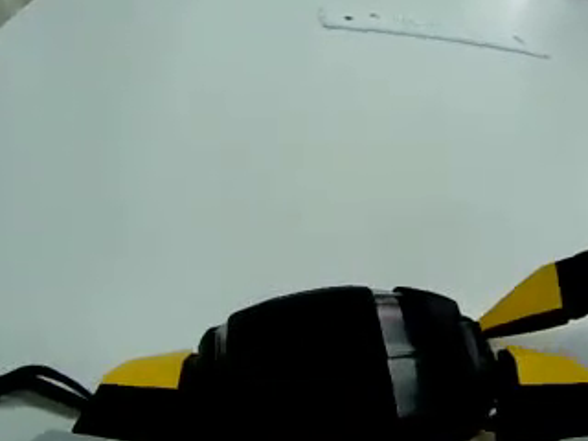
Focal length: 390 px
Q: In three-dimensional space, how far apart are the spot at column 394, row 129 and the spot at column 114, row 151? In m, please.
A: roughly 0.195 meters
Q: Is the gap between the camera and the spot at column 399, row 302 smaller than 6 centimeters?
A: no
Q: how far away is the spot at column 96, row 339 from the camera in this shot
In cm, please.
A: roughly 16.2 centimeters
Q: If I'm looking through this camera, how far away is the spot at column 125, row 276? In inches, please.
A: roughly 7.3 inches
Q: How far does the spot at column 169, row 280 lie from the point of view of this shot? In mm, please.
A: roughly 185 millimeters
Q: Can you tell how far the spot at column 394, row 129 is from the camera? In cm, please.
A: roughly 26.4 centimeters
